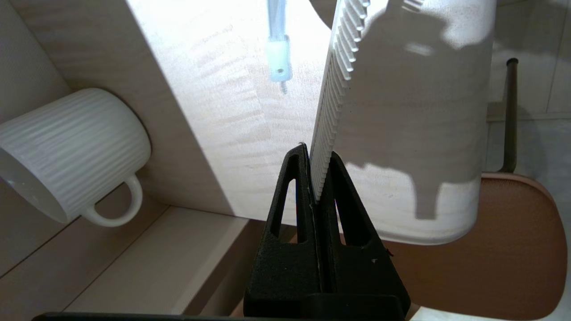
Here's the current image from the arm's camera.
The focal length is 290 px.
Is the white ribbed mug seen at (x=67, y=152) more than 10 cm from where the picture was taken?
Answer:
Yep.
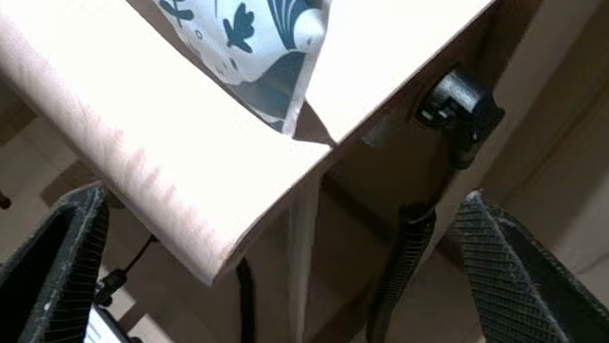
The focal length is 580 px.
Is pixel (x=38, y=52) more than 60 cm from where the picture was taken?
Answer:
Nope.
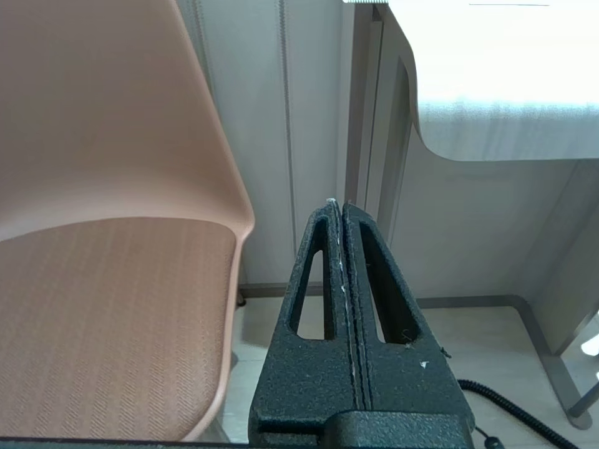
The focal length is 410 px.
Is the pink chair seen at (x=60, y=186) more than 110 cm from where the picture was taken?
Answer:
Nope.
